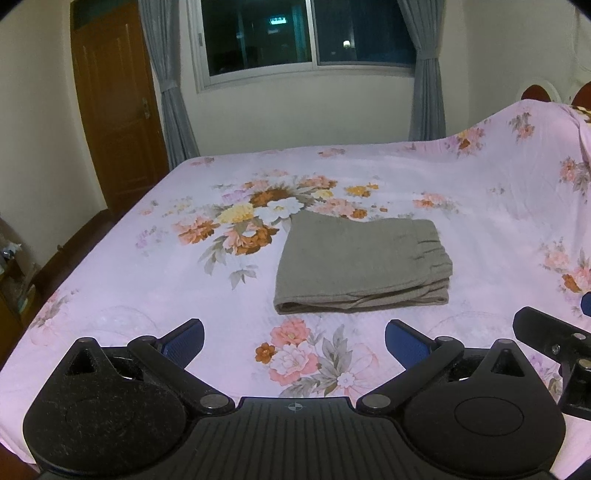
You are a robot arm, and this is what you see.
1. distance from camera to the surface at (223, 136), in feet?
6.3
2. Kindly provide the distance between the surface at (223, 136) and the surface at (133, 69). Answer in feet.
3.3
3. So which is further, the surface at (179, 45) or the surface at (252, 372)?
surface at (179, 45)
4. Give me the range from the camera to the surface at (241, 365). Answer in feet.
1.2
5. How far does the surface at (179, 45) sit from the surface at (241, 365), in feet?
7.3
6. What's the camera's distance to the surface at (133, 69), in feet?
5.0
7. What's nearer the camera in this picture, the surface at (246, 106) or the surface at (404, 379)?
surface at (404, 379)
